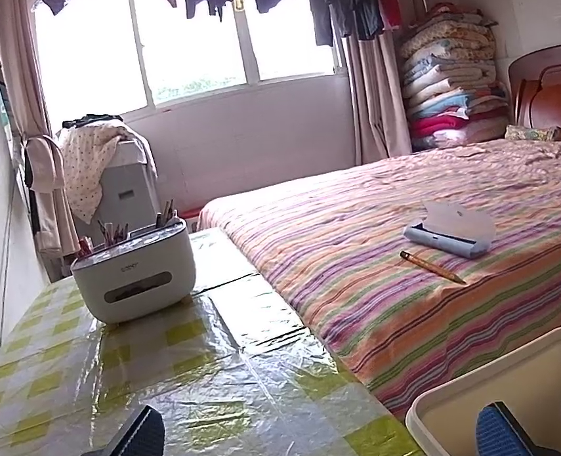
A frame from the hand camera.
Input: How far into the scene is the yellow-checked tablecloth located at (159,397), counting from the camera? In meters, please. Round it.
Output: 0.4
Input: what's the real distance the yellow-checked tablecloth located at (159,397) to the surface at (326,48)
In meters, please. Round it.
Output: 3.1
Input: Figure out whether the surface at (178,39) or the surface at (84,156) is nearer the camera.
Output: surface at (84,156)
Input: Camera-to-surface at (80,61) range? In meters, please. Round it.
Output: 2.5
